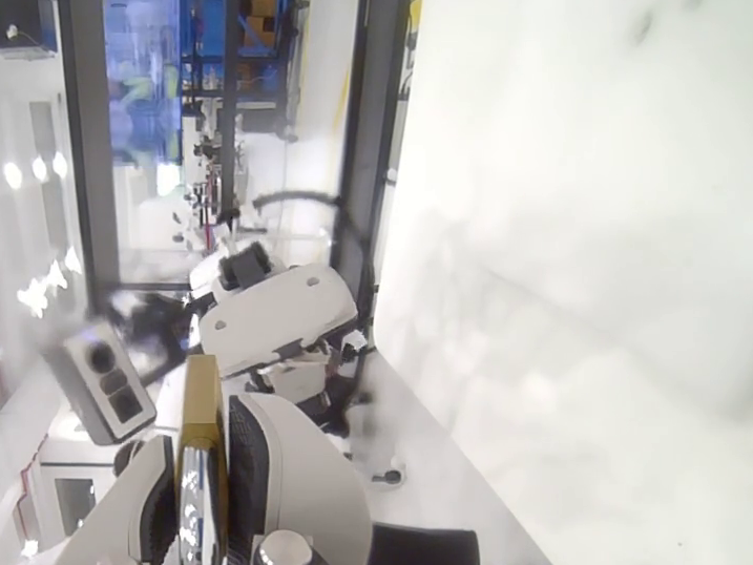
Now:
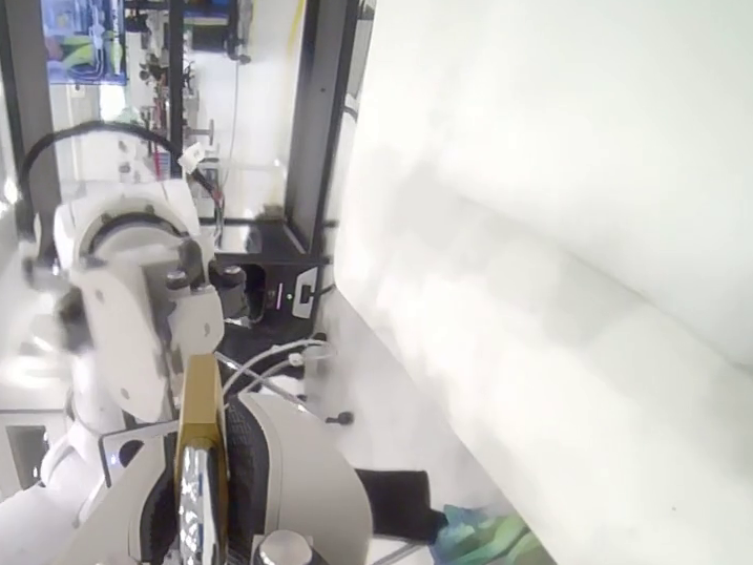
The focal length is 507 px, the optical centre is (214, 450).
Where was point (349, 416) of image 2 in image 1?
[396, 474]
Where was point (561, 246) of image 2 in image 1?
[571, 309]
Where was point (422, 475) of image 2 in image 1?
[471, 534]
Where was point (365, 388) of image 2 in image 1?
[412, 448]
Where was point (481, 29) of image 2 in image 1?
[497, 124]
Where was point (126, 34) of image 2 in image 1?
[182, 118]
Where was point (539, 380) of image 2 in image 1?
[558, 429]
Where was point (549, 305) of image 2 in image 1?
[564, 361]
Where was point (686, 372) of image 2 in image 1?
[682, 418]
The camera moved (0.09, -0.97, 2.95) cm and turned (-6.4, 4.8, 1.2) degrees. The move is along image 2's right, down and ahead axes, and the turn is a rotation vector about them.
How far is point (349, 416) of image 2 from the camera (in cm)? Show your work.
Same point in image 1: (396, 474)
Lens distortion: small
Corrected for the turn = (396, 474) rotated by (6.4, -4.8, -1.2) degrees = (349, 414)
Disparity in y = 414 − 416 = -2 px, too small to triangulate
Depth by eye ≈ 221.1 cm
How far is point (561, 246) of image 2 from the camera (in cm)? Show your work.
Same point in image 1: (571, 309)
Lens distortion: too large to triangulate
Depth by eye ≈ 20.6 cm
